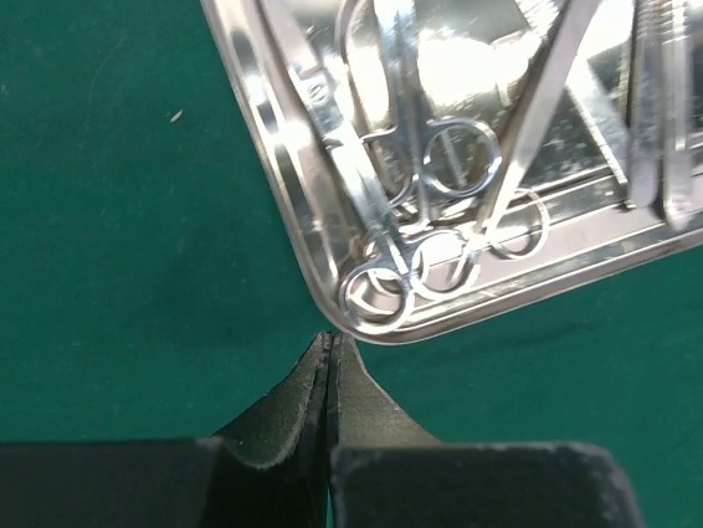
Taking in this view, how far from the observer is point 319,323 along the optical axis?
19.1cm

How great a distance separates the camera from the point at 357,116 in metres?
0.169

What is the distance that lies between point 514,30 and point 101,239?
0.164 meters

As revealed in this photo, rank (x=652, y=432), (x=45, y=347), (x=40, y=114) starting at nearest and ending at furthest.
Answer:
1. (x=40, y=114)
2. (x=45, y=347)
3. (x=652, y=432)

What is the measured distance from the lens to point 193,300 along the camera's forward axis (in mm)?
184

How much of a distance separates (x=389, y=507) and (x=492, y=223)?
0.536 ft

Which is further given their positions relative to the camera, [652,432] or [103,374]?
[652,432]

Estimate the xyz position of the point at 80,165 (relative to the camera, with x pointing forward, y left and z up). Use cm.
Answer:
(16.8, 9.4, 3.4)

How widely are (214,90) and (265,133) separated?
22 millimetres

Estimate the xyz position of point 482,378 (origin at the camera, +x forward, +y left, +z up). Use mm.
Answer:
(204, -55, -48)

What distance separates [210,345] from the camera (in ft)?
0.623

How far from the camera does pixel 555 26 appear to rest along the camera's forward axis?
165 millimetres

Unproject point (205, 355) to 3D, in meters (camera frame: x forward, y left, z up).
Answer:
(0.191, 0.057, -0.036)

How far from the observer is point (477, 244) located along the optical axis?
0.185 m

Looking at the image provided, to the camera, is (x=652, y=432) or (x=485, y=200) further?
(x=652, y=432)

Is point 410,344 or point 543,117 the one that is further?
point 410,344

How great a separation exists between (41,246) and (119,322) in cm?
3.8

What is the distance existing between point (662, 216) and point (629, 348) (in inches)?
2.28

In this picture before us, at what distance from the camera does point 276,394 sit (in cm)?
9.6

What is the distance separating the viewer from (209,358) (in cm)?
19.1

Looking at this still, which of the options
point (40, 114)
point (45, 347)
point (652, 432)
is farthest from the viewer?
point (652, 432)

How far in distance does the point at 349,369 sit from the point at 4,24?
15.6 cm

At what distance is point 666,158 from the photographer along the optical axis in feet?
0.592
